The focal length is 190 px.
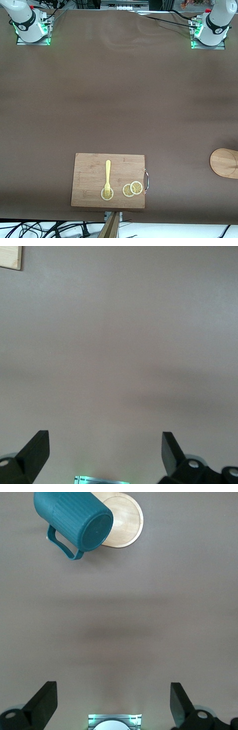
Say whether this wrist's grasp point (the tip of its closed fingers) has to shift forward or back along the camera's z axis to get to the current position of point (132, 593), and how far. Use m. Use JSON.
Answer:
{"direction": "forward", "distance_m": 0.407}

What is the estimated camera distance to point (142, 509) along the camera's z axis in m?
0.507

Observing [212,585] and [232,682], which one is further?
[232,682]

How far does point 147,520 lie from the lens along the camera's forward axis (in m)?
0.515

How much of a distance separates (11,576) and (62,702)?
1.493 feet

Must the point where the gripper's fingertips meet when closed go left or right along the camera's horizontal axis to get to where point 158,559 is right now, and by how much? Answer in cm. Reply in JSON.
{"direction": "right", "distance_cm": 11.4}

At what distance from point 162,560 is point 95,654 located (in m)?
0.360

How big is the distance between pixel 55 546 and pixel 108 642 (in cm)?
32.2

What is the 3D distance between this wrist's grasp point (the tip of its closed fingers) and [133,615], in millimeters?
433

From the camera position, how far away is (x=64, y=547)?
0.373 m

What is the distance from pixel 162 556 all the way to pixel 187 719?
0.497m

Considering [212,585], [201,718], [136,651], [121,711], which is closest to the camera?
[201,718]

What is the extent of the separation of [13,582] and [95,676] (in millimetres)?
387

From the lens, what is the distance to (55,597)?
0.574 metres

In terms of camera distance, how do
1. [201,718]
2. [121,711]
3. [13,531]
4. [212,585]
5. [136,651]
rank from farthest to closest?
[121,711], [136,651], [212,585], [13,531], [201,718]

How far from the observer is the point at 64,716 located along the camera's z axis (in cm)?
70.1

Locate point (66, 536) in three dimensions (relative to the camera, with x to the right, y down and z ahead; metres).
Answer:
(-0.078, -0.112, 0.293)

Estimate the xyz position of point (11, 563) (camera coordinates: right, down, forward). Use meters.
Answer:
(-0.301, -0.132, 0.547)

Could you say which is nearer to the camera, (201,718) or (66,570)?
(201,718)

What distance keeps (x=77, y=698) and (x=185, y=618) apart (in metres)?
0.463

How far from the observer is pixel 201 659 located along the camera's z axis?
0.635m

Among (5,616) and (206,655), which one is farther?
(206,655)

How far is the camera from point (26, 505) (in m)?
0.506

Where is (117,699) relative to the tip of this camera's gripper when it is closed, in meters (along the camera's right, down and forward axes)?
(-0.003, 0.254, 0.517)

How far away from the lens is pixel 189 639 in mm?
613

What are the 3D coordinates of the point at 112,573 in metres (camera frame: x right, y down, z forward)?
(-0.017, -0.109, 0.554)

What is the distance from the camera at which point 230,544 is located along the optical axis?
531mm
